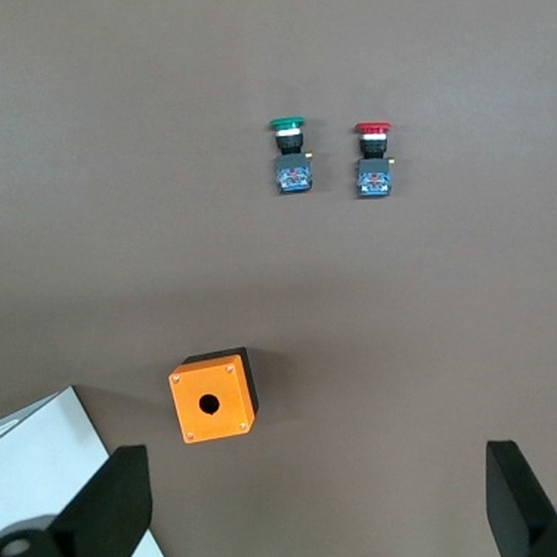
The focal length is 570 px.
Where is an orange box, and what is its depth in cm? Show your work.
Pixel: (213, 386)
Opposite edges: (206, 355), (222, 436)
Size in the image = √((222 - 206)² + (436 - 355)²) = 83 px
Physical size ≈ 8.8 cm
Depth = focal length × physical size / size in the image = 570 × 8.8 / 83 = 60.4 cm
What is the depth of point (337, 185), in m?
0.638
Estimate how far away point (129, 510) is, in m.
0.136
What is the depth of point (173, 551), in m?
0.694
